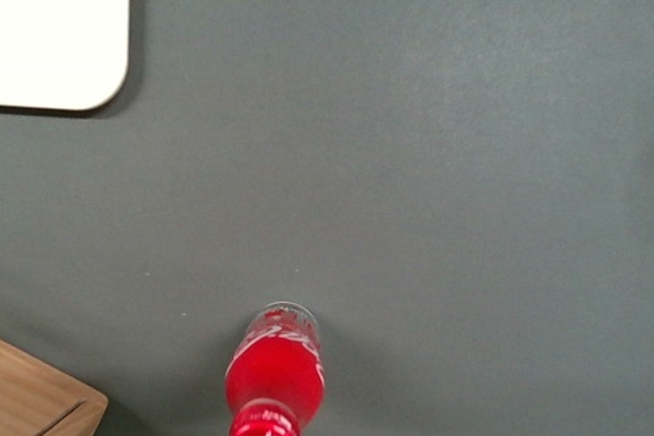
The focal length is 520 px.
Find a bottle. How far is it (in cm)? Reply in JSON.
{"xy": [274, 375], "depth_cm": 24.7}
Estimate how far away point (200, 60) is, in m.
0.35
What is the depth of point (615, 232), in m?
0.36
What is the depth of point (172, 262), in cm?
37.2
